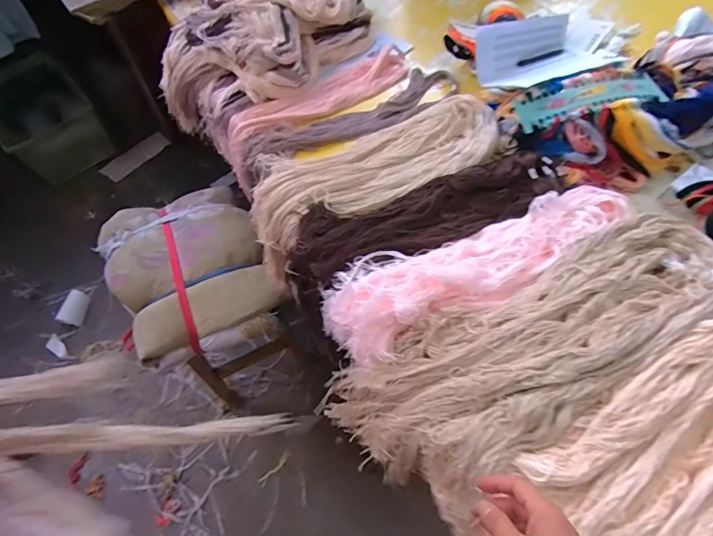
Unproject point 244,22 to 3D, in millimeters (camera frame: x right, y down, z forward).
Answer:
(-220, -481, 890)

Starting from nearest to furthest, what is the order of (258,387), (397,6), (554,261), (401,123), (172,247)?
(554,261)
(401,123)
(172,247)
(397,6)
(258,387)

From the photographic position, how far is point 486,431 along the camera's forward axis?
531mm

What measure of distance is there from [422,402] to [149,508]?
94.6 cm

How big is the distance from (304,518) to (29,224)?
127.6 cm

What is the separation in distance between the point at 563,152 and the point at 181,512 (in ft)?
3.95

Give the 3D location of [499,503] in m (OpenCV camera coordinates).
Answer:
(0.139, 0.228, 0.441)

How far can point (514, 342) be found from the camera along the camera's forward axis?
610 mm

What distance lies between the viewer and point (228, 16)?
901 millimetres

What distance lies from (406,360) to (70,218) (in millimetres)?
1412

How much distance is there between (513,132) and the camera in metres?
0.82

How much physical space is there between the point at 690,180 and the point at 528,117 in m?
0.29

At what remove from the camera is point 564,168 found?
2.597 ft

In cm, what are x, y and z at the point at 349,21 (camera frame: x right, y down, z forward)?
(-1.5, -53.5, 98.8)

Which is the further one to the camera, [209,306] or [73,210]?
[73,210]

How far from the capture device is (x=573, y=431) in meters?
0.56

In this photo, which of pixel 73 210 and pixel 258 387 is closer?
pixel 258 387

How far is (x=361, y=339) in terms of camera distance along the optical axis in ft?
2.07

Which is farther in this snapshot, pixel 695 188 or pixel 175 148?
pixel 175 148

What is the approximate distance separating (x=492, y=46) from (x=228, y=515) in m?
1.23

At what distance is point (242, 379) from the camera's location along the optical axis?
129.4 cm

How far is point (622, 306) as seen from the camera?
2.079 feet

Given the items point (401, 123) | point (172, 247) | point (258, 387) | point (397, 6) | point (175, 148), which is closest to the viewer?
point (401, 123)
